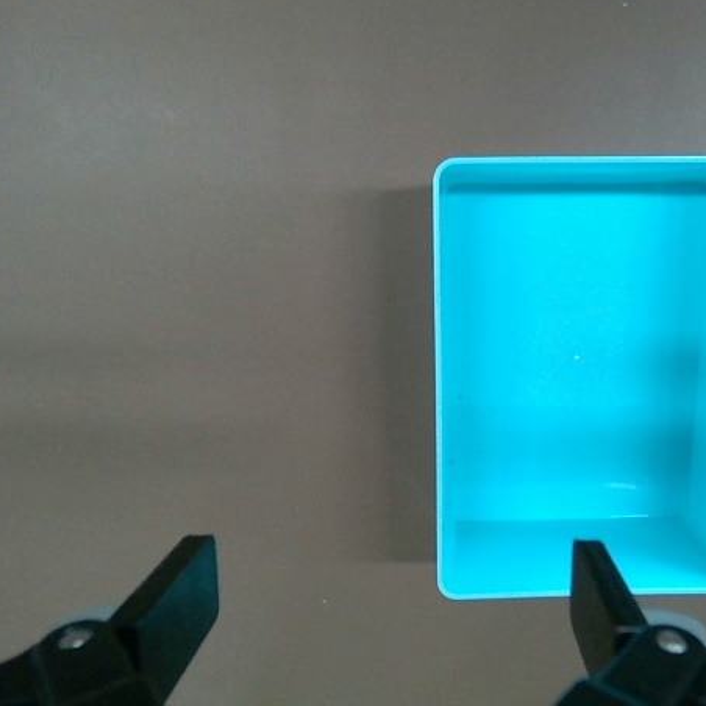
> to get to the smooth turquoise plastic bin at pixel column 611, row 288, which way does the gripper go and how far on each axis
Move 15.7 centimeters to the right, 5.8 centimeters up and 34.8 centimeters forward.
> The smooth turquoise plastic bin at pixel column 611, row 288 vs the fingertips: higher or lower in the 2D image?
In the 2D image, the smooth turquoise plastic bin at pixel column 611, row 288 appears higher than the fingertips.
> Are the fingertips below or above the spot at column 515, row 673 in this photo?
The fingertips appear above the spot at column 515, row 673 in the photo.
